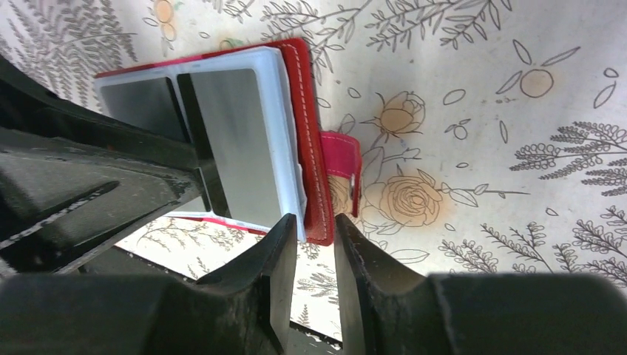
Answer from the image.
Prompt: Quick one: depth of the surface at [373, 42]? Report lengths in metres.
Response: 0.124 metres

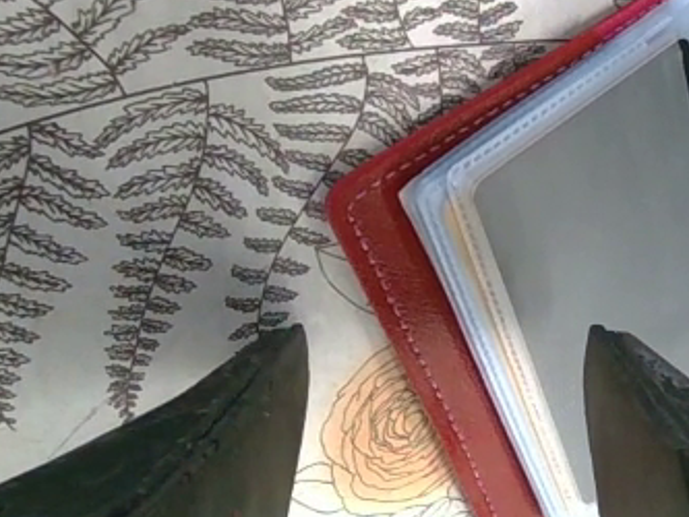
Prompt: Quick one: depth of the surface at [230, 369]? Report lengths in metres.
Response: 0.122 metres

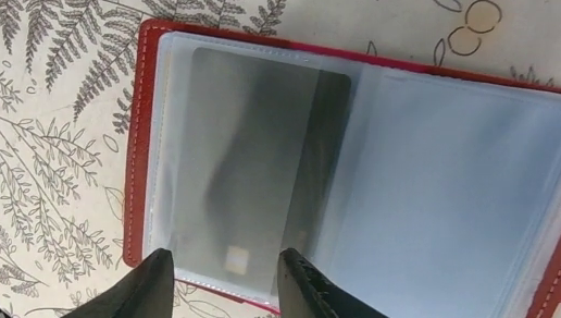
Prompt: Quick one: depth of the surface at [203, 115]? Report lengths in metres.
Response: 0.166 metres

